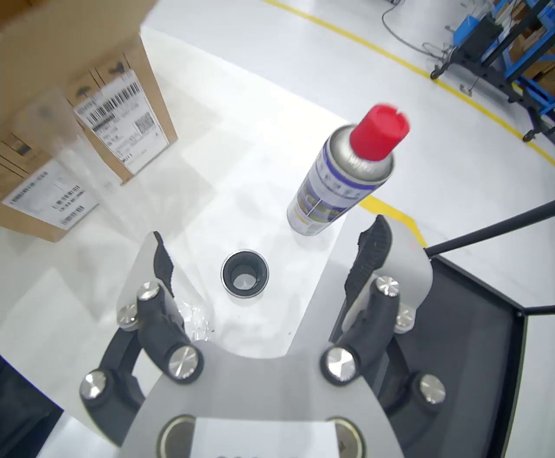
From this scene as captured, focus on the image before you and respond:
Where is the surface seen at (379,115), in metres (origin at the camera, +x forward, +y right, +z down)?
(0.138, 0.076, -0.075)

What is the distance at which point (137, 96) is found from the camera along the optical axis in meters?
0.23

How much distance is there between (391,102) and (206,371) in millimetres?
1851

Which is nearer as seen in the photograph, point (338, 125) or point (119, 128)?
point (119, 128)

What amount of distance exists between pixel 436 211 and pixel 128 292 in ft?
4.71

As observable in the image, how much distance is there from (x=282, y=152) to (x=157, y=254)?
11.65 inches

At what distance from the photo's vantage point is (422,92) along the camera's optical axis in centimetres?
151.4

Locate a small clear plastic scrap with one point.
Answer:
[196, 321]

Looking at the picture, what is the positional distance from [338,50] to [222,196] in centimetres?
193.2

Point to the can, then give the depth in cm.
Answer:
(342,181), 17.1 cm

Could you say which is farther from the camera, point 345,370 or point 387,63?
point 387,63

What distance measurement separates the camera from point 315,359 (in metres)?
0.06

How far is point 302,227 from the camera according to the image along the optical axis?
0.936 feet

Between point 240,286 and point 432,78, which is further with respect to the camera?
point 432,78

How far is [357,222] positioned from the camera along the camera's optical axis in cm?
101.2

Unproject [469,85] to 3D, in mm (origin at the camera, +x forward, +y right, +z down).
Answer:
(1676, 1835, -1259)

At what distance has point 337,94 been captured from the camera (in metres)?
1.35

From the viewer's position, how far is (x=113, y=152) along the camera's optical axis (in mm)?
256

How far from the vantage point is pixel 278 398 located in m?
0.05

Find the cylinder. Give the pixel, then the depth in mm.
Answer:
[244,273], 284 mm
